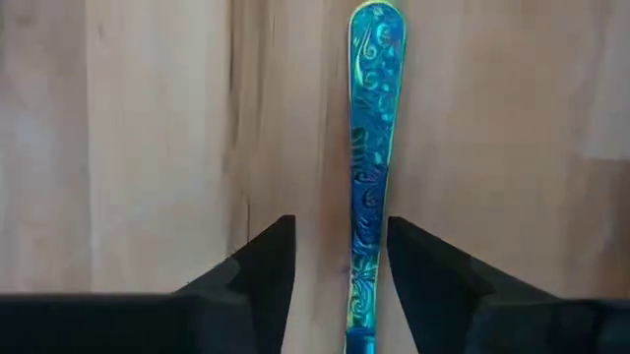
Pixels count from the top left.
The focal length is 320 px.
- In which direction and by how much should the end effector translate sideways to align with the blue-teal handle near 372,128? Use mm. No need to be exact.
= 9 to the right
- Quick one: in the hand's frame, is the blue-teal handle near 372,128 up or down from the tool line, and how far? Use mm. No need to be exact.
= 33 up
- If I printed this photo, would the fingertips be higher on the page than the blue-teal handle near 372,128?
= no
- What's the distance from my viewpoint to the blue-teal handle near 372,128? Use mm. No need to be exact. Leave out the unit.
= 108
